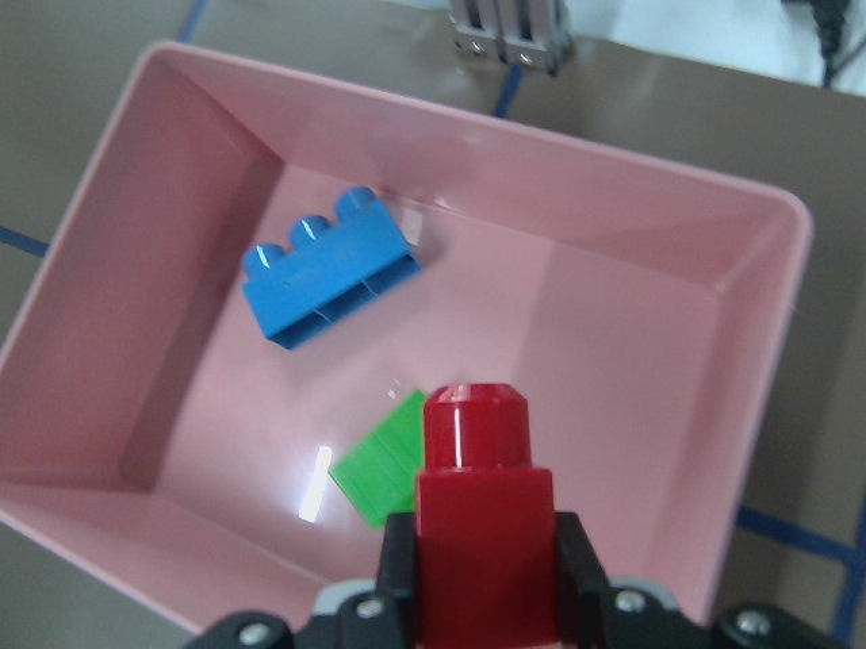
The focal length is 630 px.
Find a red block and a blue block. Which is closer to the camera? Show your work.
Red block: pixel (485, 519), depth ≈ 14.0 cm
Blue block: pixel (341, 264), depth ≈ 34.9 cm
Compare the depths: 14.0 < 34.9
Closer: red block
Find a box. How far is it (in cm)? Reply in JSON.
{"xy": [605, 280], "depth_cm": 35.1}
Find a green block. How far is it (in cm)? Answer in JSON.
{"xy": [376, 472], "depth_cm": 31.7}
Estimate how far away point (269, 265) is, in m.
0.360
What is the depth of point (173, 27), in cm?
46.3
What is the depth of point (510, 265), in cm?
36.4
